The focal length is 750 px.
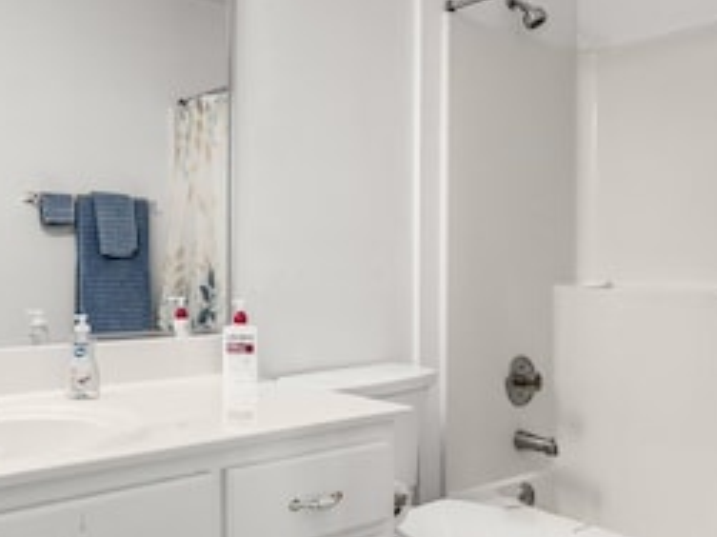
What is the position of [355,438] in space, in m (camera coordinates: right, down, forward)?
(-0.02, 0.31, 1.38)

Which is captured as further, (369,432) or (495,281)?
(495,281)

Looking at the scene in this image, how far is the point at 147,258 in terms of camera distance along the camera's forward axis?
163 cm

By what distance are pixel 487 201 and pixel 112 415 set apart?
1528mm

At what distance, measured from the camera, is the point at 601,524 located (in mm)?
2582

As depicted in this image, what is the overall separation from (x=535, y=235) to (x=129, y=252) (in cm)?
153

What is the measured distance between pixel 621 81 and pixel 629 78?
0.03m

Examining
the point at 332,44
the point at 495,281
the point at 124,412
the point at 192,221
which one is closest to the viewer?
the point at 124,412

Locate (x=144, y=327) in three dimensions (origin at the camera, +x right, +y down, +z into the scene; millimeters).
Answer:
(-488, 133, 1632)

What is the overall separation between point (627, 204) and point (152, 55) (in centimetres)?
177

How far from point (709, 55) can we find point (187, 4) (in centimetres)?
173

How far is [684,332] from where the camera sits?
2551mm

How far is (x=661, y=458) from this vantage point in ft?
8.28

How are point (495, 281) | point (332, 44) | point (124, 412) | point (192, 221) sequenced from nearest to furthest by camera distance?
point (124, 412), point (192, 221), point (332, 44), point (495, 281)

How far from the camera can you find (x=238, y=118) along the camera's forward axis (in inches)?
71.5

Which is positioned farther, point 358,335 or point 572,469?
point 572,469

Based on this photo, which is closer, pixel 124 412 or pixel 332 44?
pixel 124 412

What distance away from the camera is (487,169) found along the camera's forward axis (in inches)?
98.9

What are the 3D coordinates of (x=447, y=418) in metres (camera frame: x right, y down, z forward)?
(0.24, 0.45, 2.35)

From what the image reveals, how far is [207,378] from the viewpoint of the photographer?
1.72 meters

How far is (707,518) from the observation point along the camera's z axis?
2.46 meters

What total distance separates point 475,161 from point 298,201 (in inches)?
28.7

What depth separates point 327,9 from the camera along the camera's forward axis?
6.72ft
